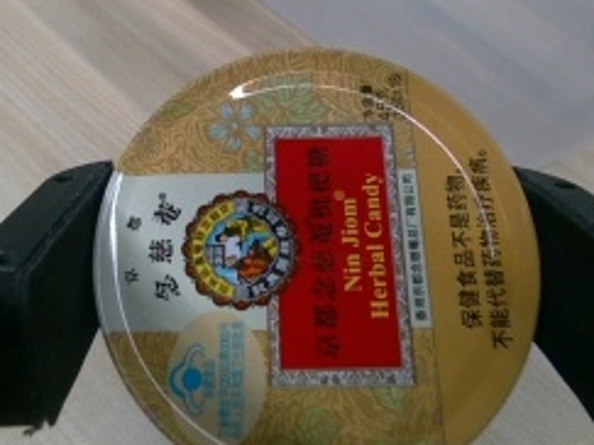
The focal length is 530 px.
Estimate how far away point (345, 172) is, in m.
0.079
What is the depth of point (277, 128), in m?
0.081
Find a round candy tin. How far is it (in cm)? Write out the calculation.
Location: (319, 262)
Endpoints: (99, 246), (534, 246)
Size in pixels = 534 - 99 = 435 px
Actual size ~ 6.3 cm
Depth = focal length * actual size / size in pixels = 530 * 6.3 / 435 = 7.7 cm
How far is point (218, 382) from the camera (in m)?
0.072
